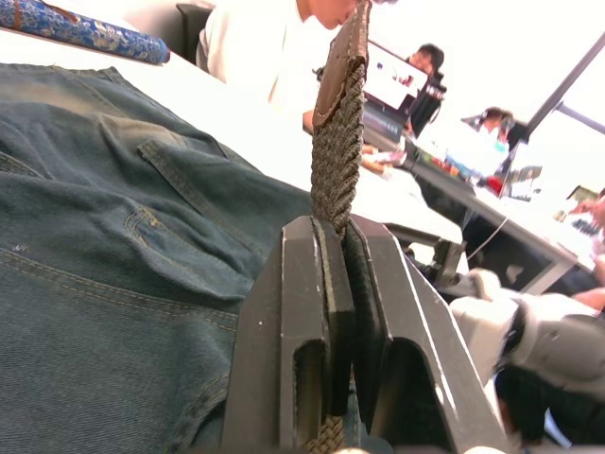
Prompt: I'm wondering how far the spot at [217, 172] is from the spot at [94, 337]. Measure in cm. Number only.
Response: 18.7

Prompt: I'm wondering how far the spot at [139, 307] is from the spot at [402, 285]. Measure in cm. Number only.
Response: 18.3

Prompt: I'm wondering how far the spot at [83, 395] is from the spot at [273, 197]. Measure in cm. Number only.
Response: 23.2

